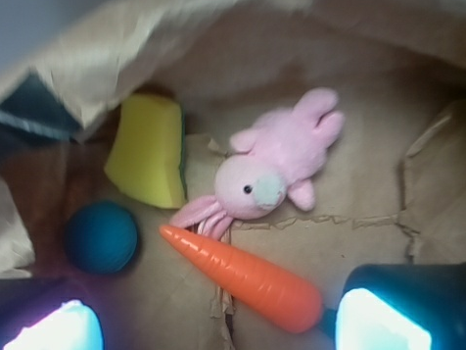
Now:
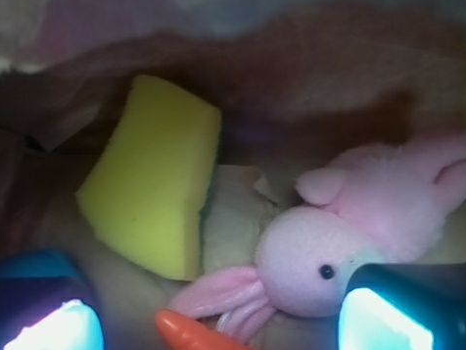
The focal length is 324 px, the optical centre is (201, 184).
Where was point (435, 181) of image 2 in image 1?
[315, 127]
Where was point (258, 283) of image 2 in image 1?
[217, 203]
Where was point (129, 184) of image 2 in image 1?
[133, 158]
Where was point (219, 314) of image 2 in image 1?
[197, 223]
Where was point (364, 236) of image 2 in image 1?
[269, 167]
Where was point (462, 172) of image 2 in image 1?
[331, 119]
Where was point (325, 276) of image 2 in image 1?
[247, 192]
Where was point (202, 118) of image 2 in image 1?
[166, 114]
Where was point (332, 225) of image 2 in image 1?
[250, 164]
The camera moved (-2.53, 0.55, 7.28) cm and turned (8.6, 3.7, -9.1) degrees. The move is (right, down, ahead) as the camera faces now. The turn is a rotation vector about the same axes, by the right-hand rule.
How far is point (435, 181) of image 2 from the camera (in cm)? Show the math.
Same point in image 1: (315, 127)
Lens distortion: too large to triangulate
Depth ≈ 10.1 cm
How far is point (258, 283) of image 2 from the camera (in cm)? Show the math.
Same point in image 1: (217, 203)
Lens distortion: small
Corrected for the turn = (217, 203) rotated by (-8.6, -3.7, 9.1) degrees = (189, 253)
Parallax in x = 189 − 258 = -69 px
Pixels from centre = 189 − 201 = -12 px
Depth = (focal length × move right − pixels from centre × move ahead) / parallax = (324 × (-2.53) − (-12) × 7.28) / (-69) = (-819.72 − (-87.36)) / (-69) = -732.36 / (-69) = 10.6 cm
